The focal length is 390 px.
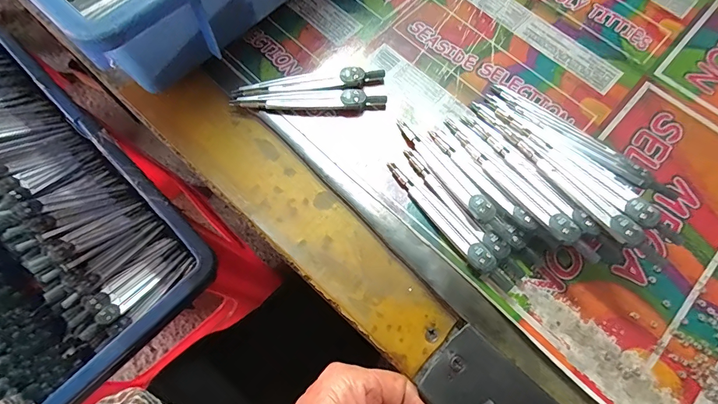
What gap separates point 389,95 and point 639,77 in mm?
199

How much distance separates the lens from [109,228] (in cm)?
38.8

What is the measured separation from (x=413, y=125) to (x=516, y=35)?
126 mm

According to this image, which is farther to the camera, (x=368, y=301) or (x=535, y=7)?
(x=535, y=7)

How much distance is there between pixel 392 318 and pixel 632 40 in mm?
301

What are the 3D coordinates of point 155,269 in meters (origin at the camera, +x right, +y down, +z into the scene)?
(-0.197, 0.066, 0.380)

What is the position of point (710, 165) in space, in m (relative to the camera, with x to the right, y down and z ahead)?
(0.254, -0.027, 0.282)

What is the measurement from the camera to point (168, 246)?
39.9 centimetres

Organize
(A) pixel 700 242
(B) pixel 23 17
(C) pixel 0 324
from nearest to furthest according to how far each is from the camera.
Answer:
1. (A) pixel 700 242
2. (C) pixel 0 324
3. (B) pixel 23 17

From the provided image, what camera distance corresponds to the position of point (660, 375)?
0.232 m

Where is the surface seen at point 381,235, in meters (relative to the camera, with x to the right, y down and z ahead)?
(0.015, 0.022, 0.257)

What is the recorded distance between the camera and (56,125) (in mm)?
436

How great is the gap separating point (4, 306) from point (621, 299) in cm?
51.4

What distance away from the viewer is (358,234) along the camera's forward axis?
26.1cm

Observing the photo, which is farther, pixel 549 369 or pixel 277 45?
pixel 277 45

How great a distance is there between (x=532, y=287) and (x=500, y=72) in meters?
0.168

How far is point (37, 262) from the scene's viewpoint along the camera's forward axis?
1.111 feet

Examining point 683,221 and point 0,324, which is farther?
point 0,324

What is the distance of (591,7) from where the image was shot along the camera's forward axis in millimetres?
335

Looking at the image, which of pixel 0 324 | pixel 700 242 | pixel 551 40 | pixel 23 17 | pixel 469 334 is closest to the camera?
pixel 469 334

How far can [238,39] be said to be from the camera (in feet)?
1.003

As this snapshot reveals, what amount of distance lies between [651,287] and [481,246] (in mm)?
115

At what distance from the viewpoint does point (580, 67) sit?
312 mm
